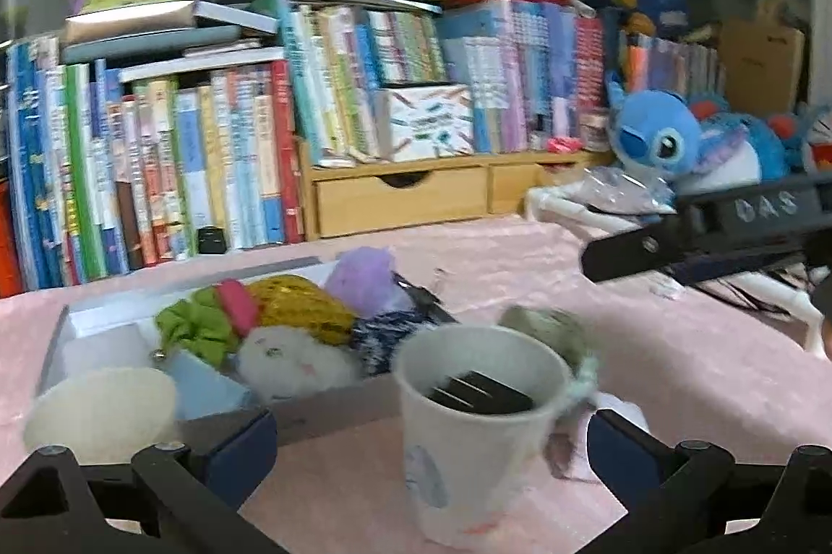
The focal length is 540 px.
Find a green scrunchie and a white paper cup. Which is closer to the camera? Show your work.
Green scrunchie: at (196, 329), depth ≈ 36.0 cm
White paper cup: at (475, 429), depth ≈ 19.7 cm
Comparison: 19.7 < 36.0
Answer: white paper cup
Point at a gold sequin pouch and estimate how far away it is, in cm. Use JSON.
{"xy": [299, 299], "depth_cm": 39.1}
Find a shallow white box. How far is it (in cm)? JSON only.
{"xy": [78, 321], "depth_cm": 40.8}
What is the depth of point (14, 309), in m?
0.456
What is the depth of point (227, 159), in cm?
62.1
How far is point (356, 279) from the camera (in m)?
0.449
